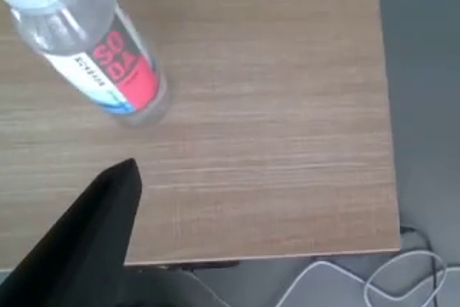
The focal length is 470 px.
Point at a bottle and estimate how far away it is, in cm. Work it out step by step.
Location: (73, 25)
Edges: (37, 51), (117, 2)
Size in the image = √((117 − 37)² + (51 − 2)²) = 94 px
Real size ≈ 5.1 cm
Distance = focal length × real size / size in the image = 470 × 5.1 / 94 = 25.5 cm
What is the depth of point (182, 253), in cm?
39.8
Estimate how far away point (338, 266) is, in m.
1.160
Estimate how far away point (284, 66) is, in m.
0.426
